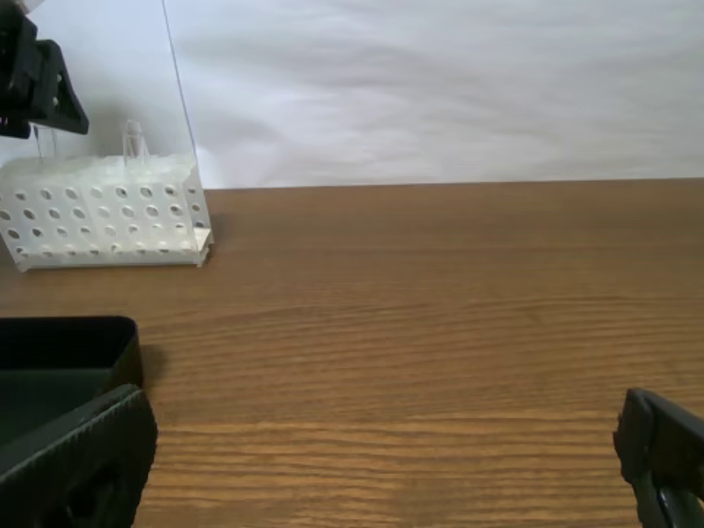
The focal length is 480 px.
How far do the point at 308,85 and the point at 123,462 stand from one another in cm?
54.3

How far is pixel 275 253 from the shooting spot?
0.497 meters

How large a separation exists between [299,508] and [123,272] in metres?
0.319

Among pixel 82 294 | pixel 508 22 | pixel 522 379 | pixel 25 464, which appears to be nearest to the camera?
pixel 25 464

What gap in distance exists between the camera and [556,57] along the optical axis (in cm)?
54.1

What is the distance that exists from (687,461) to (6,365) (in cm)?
42.3

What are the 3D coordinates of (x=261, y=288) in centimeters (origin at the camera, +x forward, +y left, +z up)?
(44.4, 8.1, -2.2)

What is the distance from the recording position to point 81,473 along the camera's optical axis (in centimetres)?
7.9

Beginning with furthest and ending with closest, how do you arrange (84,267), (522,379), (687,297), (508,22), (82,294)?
(508,22)
(84,267)
(82,294)
(687,297)
(522,379)

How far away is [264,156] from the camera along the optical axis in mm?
622

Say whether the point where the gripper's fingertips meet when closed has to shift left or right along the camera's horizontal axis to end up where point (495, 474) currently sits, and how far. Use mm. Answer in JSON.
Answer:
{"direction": "right", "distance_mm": 75}

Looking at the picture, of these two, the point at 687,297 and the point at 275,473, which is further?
the point at 687,297

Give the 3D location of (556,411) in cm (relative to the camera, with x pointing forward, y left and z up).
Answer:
(30.5, -13.4, -9.7)

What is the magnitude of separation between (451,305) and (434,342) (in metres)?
0.051

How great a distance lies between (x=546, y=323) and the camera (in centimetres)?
38.0

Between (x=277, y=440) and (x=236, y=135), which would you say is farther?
(x=236, y=135)

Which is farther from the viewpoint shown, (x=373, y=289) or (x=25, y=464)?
(x=373, y=289)

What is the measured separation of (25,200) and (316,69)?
1.066 ft

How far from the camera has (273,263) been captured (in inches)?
18.92

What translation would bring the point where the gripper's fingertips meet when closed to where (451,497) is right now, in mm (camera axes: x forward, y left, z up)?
(160, -48, -97)

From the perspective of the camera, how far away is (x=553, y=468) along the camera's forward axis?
0.270 meters

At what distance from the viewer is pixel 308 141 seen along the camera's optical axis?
610mm

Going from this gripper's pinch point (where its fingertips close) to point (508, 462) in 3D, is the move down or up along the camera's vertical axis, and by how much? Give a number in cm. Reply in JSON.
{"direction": "down", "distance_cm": 8.5}

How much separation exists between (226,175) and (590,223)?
45.0cm

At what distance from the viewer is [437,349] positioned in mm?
361

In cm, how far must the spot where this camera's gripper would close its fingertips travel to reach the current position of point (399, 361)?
25.9

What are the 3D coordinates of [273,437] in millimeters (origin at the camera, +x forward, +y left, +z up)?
(300, 48, -108)
